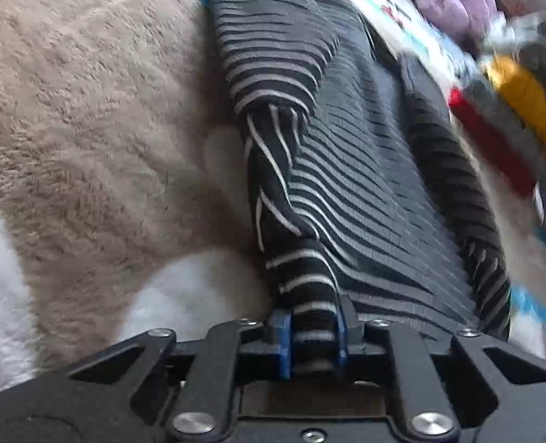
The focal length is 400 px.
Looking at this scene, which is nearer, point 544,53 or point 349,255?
point 349,255

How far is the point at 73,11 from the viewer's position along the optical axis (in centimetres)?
17.5

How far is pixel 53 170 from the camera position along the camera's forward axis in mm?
130

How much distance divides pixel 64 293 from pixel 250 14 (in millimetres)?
195

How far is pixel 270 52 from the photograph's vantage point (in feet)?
0.638

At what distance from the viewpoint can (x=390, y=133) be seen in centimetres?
28.3

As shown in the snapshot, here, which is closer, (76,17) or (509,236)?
(76,17)

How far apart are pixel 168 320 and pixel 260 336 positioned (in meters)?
0.043

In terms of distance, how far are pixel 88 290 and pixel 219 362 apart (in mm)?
61

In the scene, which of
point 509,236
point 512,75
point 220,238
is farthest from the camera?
point 512,75

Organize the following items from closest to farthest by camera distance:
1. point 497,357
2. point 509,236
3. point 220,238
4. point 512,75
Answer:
point 497,357 < point 220,238 < point 509,236 < point 512,75

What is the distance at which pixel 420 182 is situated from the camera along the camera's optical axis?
10.77 inches

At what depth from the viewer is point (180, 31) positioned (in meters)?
0.224

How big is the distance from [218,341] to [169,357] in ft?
0.040

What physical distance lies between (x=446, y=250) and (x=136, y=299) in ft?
0.644

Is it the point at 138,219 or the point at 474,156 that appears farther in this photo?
the point at 474,156

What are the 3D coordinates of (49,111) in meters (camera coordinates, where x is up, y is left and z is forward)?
(0.043, 0.091, 0.139)

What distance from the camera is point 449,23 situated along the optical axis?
4.166 ft

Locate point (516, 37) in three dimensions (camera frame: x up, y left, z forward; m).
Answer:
(0.288, -0.373, 0.496)

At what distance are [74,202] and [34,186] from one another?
16mm

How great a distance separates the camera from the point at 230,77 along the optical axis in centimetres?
18.6

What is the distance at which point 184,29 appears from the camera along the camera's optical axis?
22.8 cm

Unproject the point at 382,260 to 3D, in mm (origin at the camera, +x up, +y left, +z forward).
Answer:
(-20, -55, 196)
